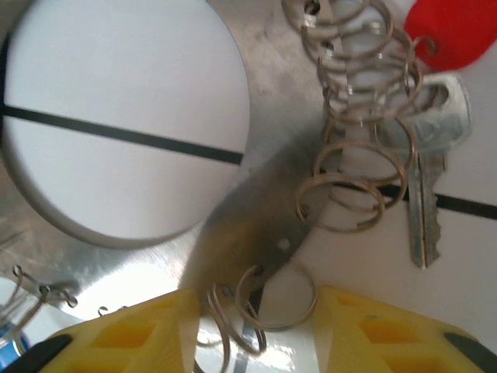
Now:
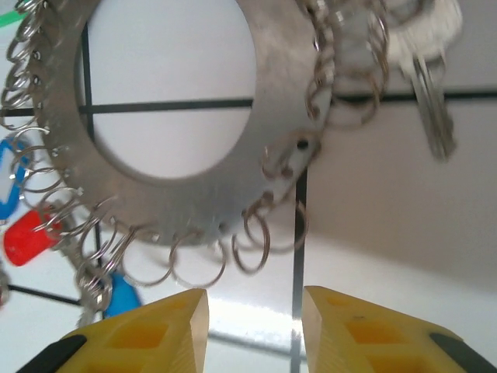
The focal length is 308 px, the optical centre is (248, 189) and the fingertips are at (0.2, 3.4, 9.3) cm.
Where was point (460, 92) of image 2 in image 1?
[453, 198]
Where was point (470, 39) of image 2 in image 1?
[476, 146]
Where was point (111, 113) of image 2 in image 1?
[31, 121]
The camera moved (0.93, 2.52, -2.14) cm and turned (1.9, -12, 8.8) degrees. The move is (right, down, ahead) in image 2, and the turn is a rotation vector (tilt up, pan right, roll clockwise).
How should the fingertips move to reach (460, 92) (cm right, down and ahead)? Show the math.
Match in image 1: (453, 198)
Lens distortion: small
Without the rotation = (453, 198) rotated by (-1.9, 12, -8.8) degrees = (562, 168)
Disparity in x = 562 - 460 = 102 px
Pixels from centre = 562 - 248 = 314 px
Depth = (focal length * move right - pixels from centre * move ahead) / disparity = (308 * 0.93 - 314 * (-2.14)) / 102 = (286.44 - (-671.96)) / 102 = 958.4 / 102 = 9.4 cm
Right of the camera = (x - centre x) * depth / focal length = (460 - 248) * 9.4 / 308 = 6.5 cm
Down from the camera = (y - centre y) * depth / focal length = (92 - 189) * 9.4 / 308 = -3.0 cm
Offset = (right, down, depth) - fingertips = (6.5, -3.0, 9.4) - (0.2, 3.4, 9.3) = (6.3, -6.4, 0.1) cm
If I closed now, would that point be between the fingertips? no
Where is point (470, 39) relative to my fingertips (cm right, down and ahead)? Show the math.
Match in image 1: (476, 146)
Lens distortion: small
Without the rotation = (476, 146) rotated by (-1.9, 12, -8.8) degrees = (582, 102)
Disparity in x = 582 - 470 = 112 px
Pixels from centre = 582 - 248 = 334 px
Depth = (focal length * move right - pixels from centre * move ahead) / disparity = (308 * 0.93 - 334 * (-2.14)) / 112 = (286.44 - (-714.76)) / 112 = 1001.2 / 112 = 8.9 cm
Right of the camera = (x - centre x) * depth / focal length = (470 - 248) * 8.9 / 308 = 6.4 cm
Down from the camera = (y - centre y) * depth / focal length = (39 - 189) * 8.9 / 308 = -4.3 cm
Offset = (right, down, depth) - fingertips = (6.4, -4.3, 8.9) - (0.2, 3.4, 9.3) = (6.2, -7.7, -0.4) cm
If I closed now, would that point be between the fingertips? no
